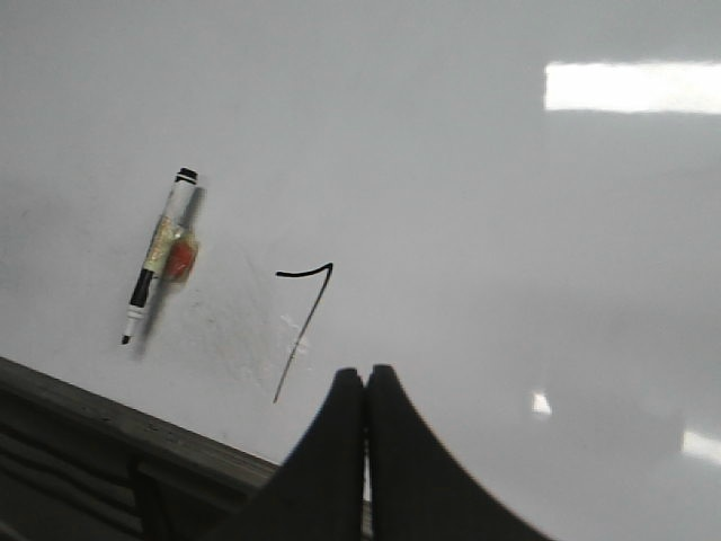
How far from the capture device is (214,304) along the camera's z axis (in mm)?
409

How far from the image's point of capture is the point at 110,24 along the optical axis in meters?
0.499

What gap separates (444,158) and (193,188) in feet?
0.630

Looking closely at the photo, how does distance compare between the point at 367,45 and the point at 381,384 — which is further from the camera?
the point at 367,45

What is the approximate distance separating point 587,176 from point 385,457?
10.95 inches

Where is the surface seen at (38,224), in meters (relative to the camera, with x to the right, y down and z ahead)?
(-0.289, -0.030, 0.493)

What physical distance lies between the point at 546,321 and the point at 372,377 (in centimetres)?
22.7

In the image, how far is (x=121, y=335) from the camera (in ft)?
1.441

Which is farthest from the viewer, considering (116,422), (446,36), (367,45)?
(116,422)

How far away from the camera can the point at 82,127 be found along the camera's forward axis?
1.614 ft

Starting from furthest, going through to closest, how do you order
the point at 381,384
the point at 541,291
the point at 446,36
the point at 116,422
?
the point at 116,422
the point at 446,36
the point at 541,291
the point at 381,384

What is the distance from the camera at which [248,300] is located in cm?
39.7

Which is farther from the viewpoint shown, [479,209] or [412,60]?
[412,60]

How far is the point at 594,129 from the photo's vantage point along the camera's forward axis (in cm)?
32.0

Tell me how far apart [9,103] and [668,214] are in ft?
1.882

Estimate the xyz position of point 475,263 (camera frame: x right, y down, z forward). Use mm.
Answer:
(67, 3, 335)

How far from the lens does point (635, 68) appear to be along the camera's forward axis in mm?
316

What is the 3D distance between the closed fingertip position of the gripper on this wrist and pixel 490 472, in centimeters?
22.3

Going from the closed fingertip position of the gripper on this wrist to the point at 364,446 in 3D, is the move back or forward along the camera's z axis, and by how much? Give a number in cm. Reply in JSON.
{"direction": "back", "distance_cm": 3.0}

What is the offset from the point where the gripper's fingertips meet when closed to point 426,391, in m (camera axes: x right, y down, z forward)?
(0.036, 0.048, 0.216)

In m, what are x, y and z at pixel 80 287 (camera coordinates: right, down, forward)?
(-0.237, 0.024, 0.463)

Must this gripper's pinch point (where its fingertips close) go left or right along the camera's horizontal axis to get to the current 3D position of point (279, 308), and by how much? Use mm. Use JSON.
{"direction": "left", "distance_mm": 60}

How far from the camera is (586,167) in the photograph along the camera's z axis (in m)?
0.318

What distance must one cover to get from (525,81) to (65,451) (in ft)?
1.894

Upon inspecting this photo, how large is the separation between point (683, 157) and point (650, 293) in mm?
76

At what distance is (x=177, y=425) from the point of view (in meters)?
0.403

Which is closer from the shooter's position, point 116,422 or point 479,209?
point 479,209
